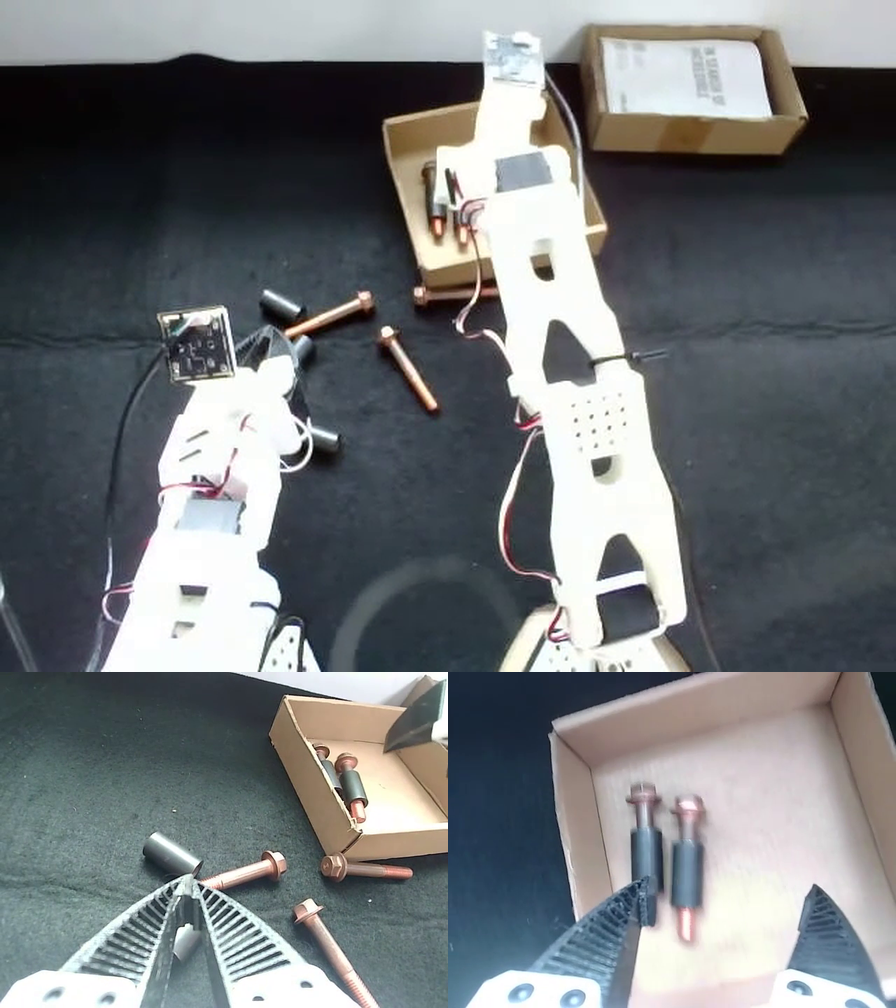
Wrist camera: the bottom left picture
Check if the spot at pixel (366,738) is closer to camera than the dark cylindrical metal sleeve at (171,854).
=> No
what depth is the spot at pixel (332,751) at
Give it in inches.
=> Its depth is about 12 inches.
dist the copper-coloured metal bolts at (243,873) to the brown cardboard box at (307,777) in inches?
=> Somewhere around 4 inches.
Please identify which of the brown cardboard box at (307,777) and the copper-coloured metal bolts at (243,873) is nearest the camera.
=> The copper-coloured metal bolts is closer.
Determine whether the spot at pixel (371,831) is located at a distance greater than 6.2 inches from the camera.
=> Yes
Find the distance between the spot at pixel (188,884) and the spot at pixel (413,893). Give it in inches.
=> Estimated: 7 inches.
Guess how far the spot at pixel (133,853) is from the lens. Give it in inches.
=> 7 inches or so.
